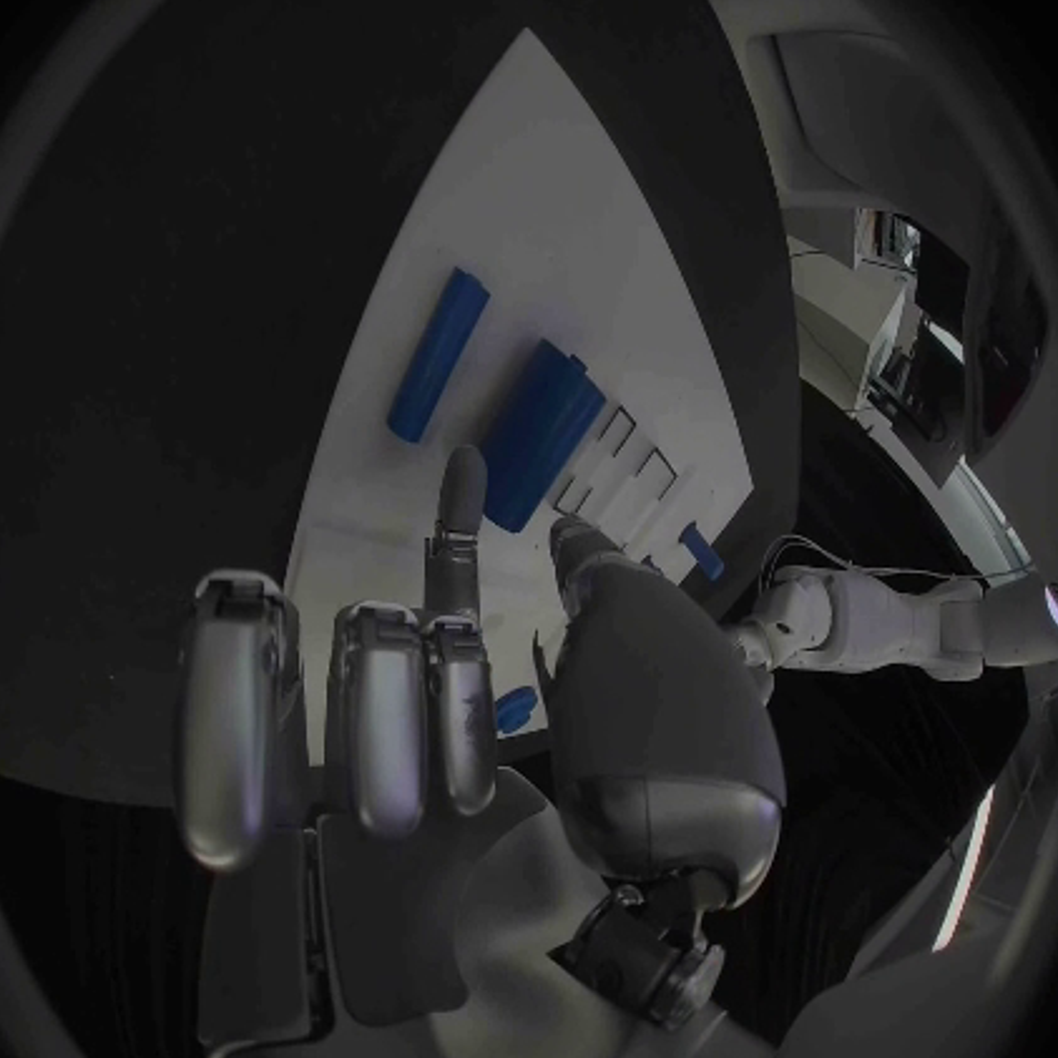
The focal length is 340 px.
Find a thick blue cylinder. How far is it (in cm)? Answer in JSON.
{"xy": [554, 403], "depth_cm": 11.9}
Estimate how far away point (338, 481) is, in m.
0.127
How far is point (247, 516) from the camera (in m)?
0.123
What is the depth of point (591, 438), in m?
0.161
